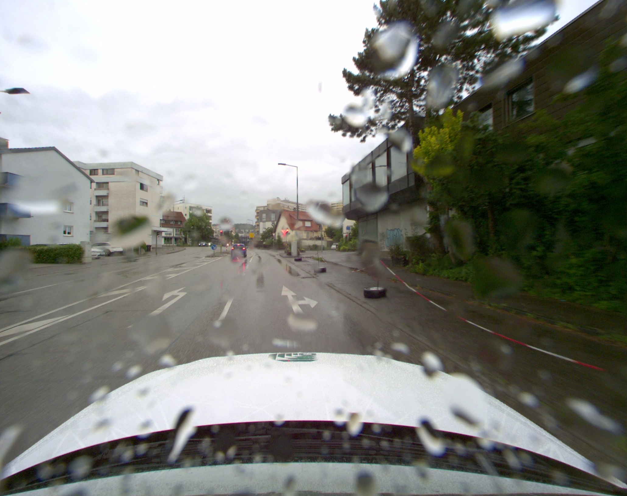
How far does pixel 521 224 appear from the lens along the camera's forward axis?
329 inches

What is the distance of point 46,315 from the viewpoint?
5.79m

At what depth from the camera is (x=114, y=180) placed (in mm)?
48342

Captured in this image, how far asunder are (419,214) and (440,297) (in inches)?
422

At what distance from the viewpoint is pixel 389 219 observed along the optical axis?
2130 cm

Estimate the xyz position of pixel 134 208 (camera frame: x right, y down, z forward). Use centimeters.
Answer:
(-3108, -665, 4844)

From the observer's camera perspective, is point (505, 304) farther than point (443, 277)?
No

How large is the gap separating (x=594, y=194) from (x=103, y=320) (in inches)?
402

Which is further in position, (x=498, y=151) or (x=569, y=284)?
(x=498, y=151)

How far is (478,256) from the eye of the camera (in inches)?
426

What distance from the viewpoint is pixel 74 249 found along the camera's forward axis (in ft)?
64.7

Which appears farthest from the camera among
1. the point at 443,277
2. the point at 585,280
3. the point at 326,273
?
the point at 326,273

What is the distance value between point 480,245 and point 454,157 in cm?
380

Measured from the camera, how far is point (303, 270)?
620 inches

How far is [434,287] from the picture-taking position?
887 centimetres

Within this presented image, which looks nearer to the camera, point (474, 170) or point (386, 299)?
point (386, 299)

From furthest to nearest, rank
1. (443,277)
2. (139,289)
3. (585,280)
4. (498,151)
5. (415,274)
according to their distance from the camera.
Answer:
(415,274)
(443,277)
(139,289)
(498,151)
(585,280)

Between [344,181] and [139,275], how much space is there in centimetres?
1929

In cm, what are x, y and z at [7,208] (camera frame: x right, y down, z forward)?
(-2617, -333, 2303)

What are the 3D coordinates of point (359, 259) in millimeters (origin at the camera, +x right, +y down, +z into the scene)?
(3096, 769, 21025)

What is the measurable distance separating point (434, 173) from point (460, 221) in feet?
9.54

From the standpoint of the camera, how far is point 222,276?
1293cm

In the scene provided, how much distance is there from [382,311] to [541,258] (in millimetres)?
5057
